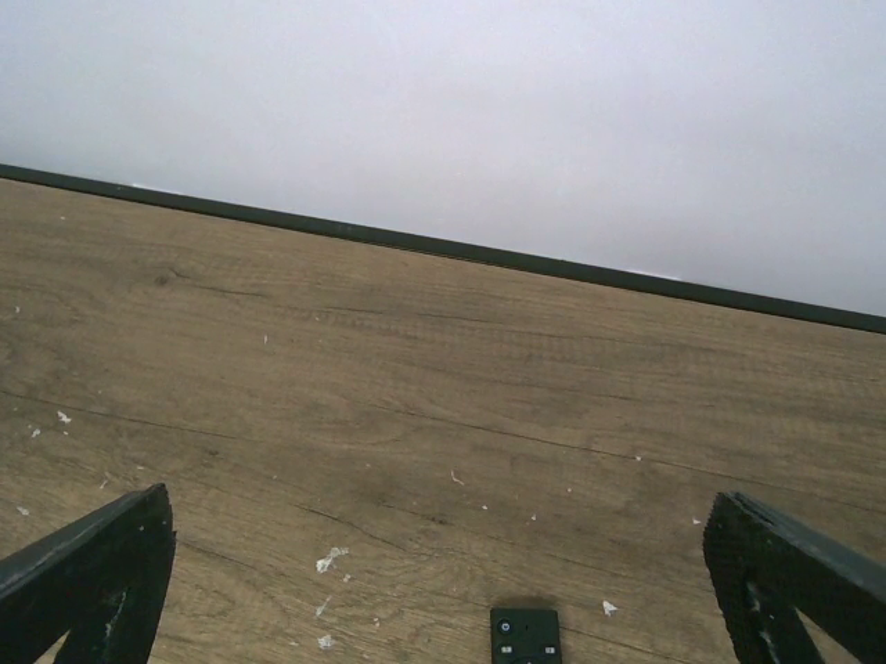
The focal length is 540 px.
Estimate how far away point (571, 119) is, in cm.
42.1
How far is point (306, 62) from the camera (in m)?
0.434
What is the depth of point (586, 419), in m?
0.408
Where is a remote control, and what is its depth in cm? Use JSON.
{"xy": [523, 632], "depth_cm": 30.7}
